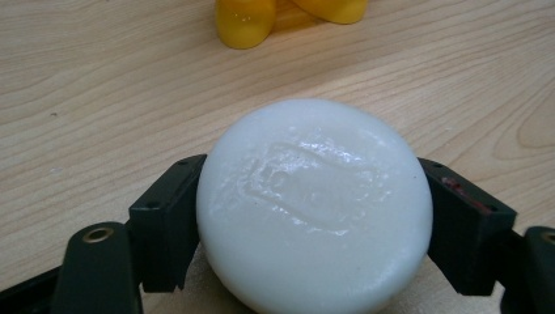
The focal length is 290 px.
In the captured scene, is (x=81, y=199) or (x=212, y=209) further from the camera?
(x=81, y=199)

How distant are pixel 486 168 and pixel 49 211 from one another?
0.592 feet

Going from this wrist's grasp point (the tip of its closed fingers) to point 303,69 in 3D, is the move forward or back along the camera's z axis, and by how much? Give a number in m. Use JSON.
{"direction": "forward", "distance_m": 0.032}

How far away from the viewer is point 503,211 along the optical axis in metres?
0.06

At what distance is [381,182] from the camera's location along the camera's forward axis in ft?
0.24

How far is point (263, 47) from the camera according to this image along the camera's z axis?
0.15 m

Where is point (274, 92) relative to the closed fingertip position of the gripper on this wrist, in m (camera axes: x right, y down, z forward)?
(-0.011, -0.039, 0.026)

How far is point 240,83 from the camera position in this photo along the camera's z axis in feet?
0.46

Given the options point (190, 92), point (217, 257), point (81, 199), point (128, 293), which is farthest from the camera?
point (190, 92)

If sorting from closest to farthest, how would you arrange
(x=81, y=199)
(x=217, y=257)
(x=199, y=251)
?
1. (x=217, y=257)
2. (x=199, y=251)
3. (x=81, y=199)

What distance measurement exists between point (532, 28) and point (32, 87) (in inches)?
10.69

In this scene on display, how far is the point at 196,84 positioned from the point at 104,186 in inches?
2.46

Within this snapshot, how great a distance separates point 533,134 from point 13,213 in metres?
0.22

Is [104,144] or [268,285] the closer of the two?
[268,285]

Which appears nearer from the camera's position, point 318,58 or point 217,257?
point 217,257

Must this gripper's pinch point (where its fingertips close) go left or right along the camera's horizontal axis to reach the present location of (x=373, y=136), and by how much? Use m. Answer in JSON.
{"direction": "right", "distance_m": 0.017}

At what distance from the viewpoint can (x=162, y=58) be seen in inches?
5.84

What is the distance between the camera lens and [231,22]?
0.14m

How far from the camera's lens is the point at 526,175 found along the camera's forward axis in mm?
120

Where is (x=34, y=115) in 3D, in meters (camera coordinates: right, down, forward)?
(-0.112, -0.019, 0.130)

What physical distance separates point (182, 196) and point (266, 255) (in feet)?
0.09

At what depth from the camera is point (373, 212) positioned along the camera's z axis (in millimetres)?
69

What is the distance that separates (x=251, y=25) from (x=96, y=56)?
83mm

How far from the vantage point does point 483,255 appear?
6.6cm

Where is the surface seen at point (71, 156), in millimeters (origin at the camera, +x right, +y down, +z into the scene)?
(-88, 0, 121)

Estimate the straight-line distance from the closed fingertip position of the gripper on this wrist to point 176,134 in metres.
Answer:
0.06

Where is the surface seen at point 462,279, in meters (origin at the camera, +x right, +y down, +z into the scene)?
(0.046, 0.030, 0.070)
